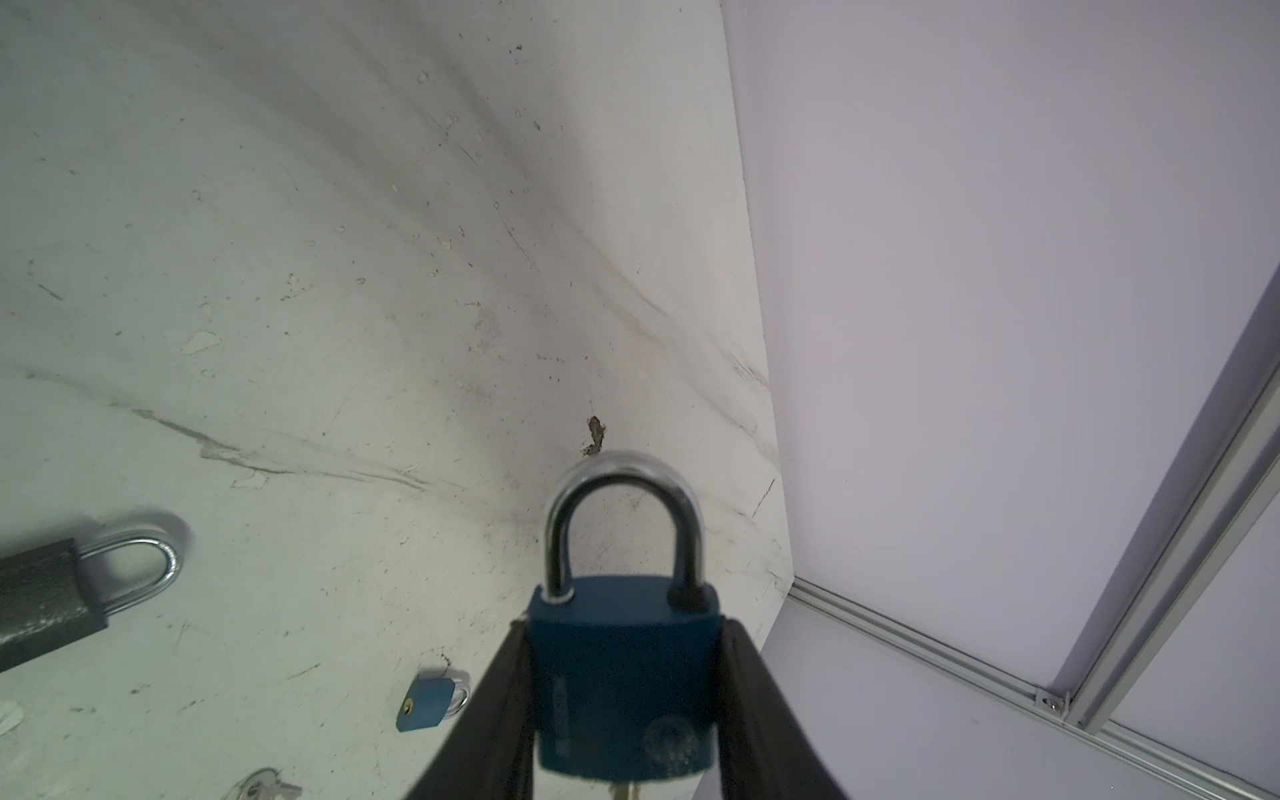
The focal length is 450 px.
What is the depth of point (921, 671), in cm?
71.1
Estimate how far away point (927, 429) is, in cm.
51.0
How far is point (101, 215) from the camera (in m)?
0.15
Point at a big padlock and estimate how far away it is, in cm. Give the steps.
Location: (624, 635)
Edges: (528, 614), (720, 620)
Apparent size = √((720 - 528)² + (620 - 614)²) = 192 px
Real size ≈ 3.7 cm
Depth = focal length · real size / apparent size = 450 · 3.7 / 192 = 8.7 cm
